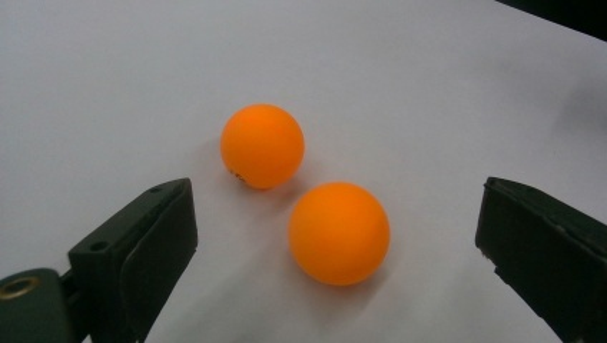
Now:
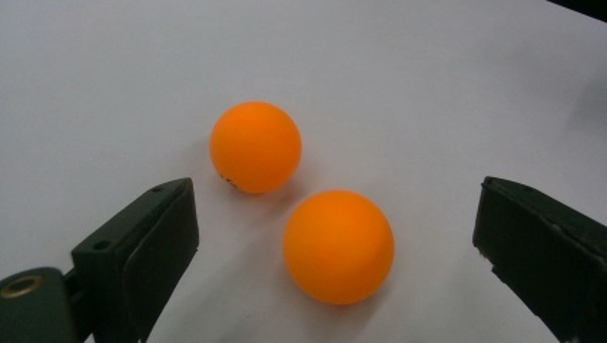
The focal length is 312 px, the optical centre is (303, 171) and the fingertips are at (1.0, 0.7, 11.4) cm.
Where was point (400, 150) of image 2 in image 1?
[397, 150]
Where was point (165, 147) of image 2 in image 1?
[176, 148]
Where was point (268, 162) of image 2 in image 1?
[275, 158]
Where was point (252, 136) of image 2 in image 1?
[260, 134]
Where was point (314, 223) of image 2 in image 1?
[317, 209]
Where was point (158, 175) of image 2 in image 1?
[170, 173]
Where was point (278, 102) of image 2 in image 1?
[284, 105]
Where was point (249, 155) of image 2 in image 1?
[258, 151]
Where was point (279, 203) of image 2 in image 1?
[285, 197]
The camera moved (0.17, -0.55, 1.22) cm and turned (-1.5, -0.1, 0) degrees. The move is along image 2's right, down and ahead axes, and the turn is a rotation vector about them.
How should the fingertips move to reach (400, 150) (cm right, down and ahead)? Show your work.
In image 1: (397, 150)
Lens distortion: small
Without the rotation = (397, 150) rotated by (1.5, 0.1, 0) degrees = (398, 142)
Shift in y = 142 - 150 = -8 px, too small to triangulate
Depth by eye ≈ 18.1 cm
Right of the camera = (x - centre x) × depth / focal length = (400 - 303) × 18.1 / 312 = 5.6 cm
Down from the camera = (y - centre y) × depth / focal length = (150 - 171) × 18.1 / 312 = -1.2 cm
From the fingertips = (right, down, depth) - fingertips = (5.6, -1.2, 18.1) - (1.0, 0.7, 11.4) = (4.6, -1.9, 6.7) cm
Would the fingertips close on that exact spot? no
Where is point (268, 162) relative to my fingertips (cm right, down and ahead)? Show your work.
In image 1: (275, 158)
Lens distortion: small
Without the rotation = (275, 158) rotated by (1.5, 0.1, 0) degrees = (276, 150)
Shift in y = 150 - 162 = -12 px
Pixels from centre = 150 - 171 = -21 px
Depth = (focal length × move down - pixels from centre × move ahead) / shift = (312 × (-0.55) - (-21) × 1.22) / (-12) = (-171.6 - (-25.62)) / (-12) = -145.98 / (-12) = 12.2 cm
Right of the camera = (x - centre x) × depth / focal length = (268 - 303) × 12.2 / 312 = -1.4 cm
Down from the camera = (y - centre y) × depth / focal length = (162 - 171) × 12.2 / 312 = -0.4 cm
From the fingertips = (right, down, depth) - fingertips = (-1.4, -0.4, 12.2) - (1.0, 0.7, 11.4) = (-2.4, -1.1, 0.8) cm
Would the fingertips close on that exact spot? maybe
